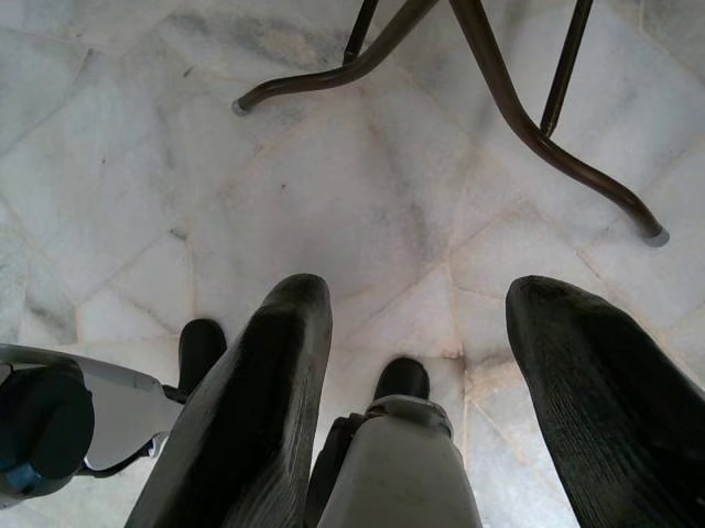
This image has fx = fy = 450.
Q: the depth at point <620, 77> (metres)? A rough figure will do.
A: The camera is 0.62m from point <620, 77>.
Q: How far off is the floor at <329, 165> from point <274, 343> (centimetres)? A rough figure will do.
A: 62cm or so.
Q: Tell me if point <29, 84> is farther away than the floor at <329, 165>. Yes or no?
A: Yes
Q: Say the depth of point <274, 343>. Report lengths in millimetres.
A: Roughly 66mm from the viewpoint.
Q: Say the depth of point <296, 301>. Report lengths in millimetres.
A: 77mm.
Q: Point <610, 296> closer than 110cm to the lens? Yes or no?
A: Yes
